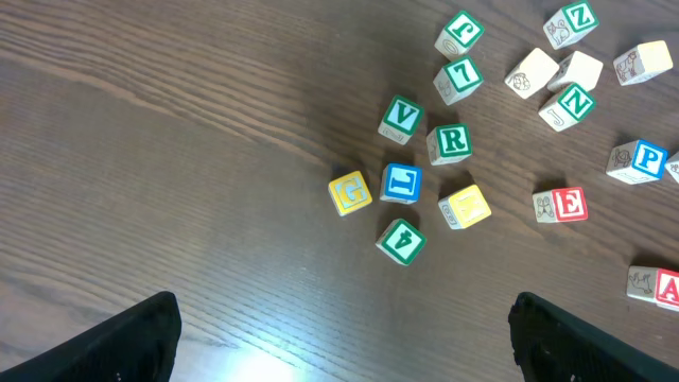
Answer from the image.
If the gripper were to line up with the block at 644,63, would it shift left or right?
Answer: right
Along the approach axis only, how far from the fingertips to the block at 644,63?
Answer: 28.4cm
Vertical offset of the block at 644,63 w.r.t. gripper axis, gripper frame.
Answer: up 3.9cm
